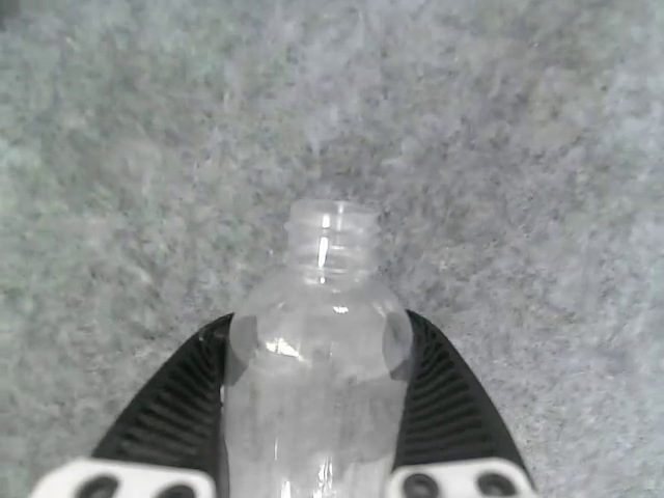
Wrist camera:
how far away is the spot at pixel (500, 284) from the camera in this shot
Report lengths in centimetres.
~15.2 cm
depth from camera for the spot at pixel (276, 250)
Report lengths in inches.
~5.4 in
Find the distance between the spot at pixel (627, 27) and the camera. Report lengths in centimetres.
~13.5 cm
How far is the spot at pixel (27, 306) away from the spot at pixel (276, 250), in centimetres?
~6.9 cm
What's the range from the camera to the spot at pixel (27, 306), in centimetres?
~12.9 cm
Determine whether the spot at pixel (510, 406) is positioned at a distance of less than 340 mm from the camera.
yes
